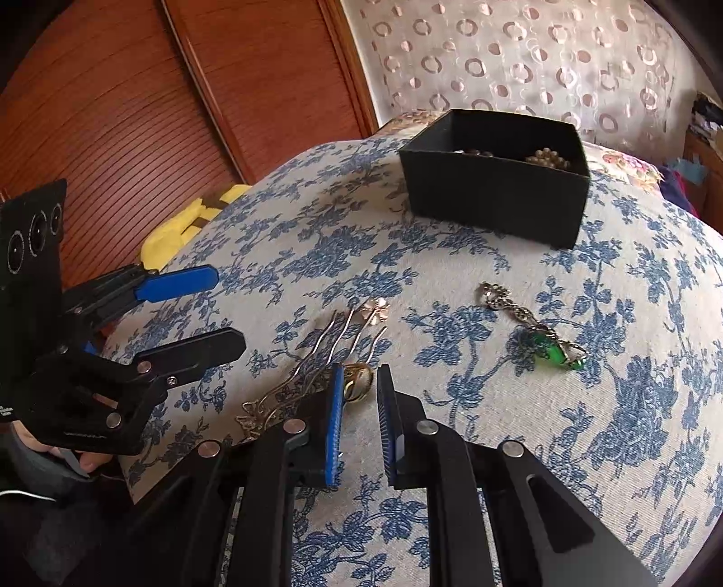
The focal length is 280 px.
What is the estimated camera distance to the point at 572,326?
11.8 cm

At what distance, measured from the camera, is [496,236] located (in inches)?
6.81

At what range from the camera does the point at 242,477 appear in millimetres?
62

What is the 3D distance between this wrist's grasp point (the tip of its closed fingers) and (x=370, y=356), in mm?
18

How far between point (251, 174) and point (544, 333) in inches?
38.57

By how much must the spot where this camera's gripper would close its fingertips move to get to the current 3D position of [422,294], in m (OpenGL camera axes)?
(0.035, 0.042, -0.031)

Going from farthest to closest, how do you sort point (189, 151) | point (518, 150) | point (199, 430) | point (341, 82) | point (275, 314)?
1. point (341, 82)
2. point (189, 151)
3. point (518, 150)
4. point (275, 314)
5. point (199, 430)

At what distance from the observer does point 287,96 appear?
2.682 feet

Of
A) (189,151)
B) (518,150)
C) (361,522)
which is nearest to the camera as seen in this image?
(361,522)

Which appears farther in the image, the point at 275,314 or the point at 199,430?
the point at 275,314

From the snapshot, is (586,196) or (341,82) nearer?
(586,196)

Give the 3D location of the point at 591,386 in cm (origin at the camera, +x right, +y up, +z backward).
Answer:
(11.2, -4.0, -9.6)

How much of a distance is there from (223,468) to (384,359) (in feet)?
0.32

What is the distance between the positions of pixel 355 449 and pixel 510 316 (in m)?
0.10

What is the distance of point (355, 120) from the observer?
1146 mm

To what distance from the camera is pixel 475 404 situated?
4.44 inches

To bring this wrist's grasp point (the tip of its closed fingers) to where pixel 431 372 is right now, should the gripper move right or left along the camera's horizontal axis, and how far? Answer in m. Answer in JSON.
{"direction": "right", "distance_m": 0.034}

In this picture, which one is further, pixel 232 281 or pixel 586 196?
pixel 232 281

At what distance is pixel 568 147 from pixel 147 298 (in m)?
0.36

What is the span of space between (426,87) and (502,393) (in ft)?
7.43

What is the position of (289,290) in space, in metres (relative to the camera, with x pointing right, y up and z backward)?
(-0.051, 0.010, -0.196)

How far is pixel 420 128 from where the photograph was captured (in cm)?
105.0

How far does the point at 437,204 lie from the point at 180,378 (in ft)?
0.63

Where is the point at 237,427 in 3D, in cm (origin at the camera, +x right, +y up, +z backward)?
(-7.0, -7.0, -13.6)

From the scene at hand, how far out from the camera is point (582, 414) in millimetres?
90

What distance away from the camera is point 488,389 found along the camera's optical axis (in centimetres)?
11.5

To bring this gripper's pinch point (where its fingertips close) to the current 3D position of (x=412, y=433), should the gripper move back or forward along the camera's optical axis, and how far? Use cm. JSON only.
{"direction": "back", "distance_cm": 5.4}
